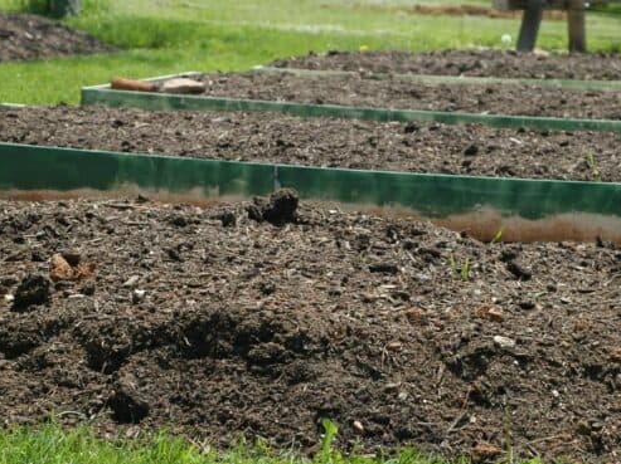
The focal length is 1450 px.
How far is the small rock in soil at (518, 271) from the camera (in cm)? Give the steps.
Endpoints: (505, 262), (530, 279)
True span ≈ 12.8 cm
Apparent span = sqrt((530 - 505)^2 + (279 - 262)^2) = 30 px
Distance = focal length * true span / apparent span = 1450 * 12.8 / 30 = 618.7 cm
